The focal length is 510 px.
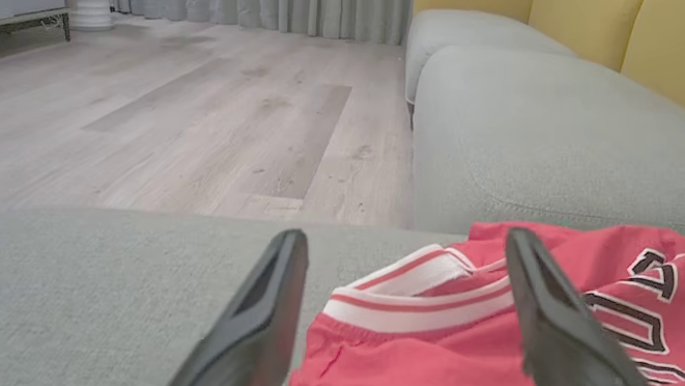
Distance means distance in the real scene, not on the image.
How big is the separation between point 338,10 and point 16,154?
255.2cm

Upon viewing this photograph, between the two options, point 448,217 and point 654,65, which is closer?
point 448,217

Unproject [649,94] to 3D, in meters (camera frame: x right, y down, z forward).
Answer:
(0.666, -0.215, 1.031)

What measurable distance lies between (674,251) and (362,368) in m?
0.21

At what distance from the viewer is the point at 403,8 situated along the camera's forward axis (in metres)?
3.47

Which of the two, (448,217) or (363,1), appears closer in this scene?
(448,217)

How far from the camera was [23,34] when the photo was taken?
275.6 cm

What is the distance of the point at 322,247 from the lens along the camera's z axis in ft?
1.20

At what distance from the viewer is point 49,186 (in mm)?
1243

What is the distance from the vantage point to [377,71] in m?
2.69

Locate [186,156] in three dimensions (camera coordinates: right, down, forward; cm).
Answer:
(-43.0, -10.2, 146.6)

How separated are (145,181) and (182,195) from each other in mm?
128

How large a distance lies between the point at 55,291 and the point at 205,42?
293.2 centimetres

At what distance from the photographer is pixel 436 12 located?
91.80 inches

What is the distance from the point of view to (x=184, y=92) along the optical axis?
6.648 feet

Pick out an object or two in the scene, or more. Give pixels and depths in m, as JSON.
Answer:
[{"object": "wood floor", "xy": [50, 118], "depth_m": 1.646}]

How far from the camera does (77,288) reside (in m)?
0.31

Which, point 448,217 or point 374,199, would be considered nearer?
point 448,217
